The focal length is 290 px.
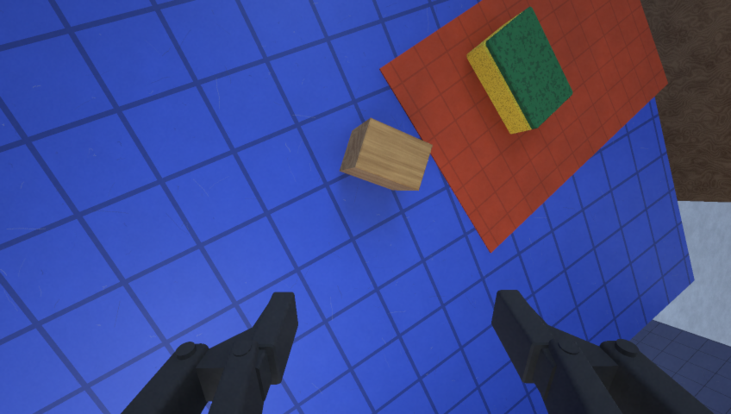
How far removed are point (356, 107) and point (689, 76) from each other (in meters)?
0.70

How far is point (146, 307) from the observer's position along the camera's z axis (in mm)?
210

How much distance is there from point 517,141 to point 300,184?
9.23 inches

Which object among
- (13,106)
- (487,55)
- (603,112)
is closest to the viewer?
(13,106)

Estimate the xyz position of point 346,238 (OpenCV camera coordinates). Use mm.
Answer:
(-17, 28, 255)

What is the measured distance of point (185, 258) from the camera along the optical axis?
0.709 ft

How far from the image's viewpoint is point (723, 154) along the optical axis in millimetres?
547

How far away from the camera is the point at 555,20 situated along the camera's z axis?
0.31 meters

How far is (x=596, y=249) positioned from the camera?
0.36m

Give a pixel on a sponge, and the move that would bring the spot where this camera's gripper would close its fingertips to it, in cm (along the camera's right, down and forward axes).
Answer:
[521, 72], offset (13.2, -15.9, 16.0)

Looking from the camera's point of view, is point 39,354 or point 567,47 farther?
point 567,47

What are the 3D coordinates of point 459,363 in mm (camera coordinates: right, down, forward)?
(100, 166, 304)

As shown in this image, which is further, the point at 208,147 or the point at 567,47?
the point at 567,47

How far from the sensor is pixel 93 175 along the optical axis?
19.5 cm

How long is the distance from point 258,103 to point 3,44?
14.9 centimetres

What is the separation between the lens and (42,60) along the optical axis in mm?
183

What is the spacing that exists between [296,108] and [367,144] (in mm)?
76

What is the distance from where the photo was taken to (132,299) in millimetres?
207

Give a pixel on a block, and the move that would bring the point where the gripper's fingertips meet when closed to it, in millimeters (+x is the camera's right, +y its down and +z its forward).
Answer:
[386, 156], offset (5, -73, 106)
